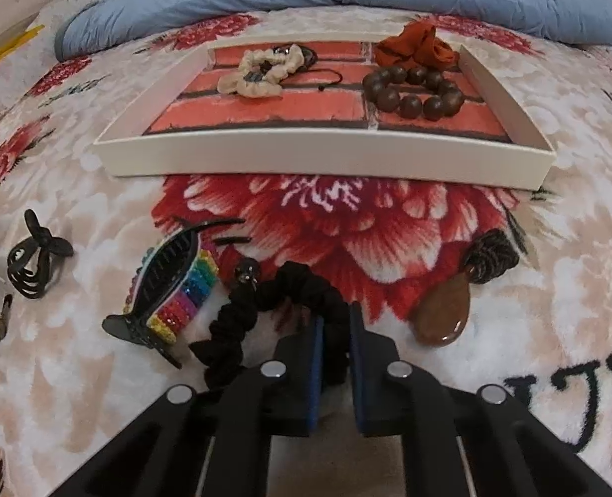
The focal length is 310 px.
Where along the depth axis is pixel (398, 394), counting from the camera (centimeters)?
~6.9 centimeters
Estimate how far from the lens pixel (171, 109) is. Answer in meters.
~0.268 meters
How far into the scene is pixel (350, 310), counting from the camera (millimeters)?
~110 millimeters
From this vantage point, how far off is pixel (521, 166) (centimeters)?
~15.4 centimeters
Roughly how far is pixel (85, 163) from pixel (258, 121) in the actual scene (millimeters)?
~177 millimeters
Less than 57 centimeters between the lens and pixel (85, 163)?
Yes
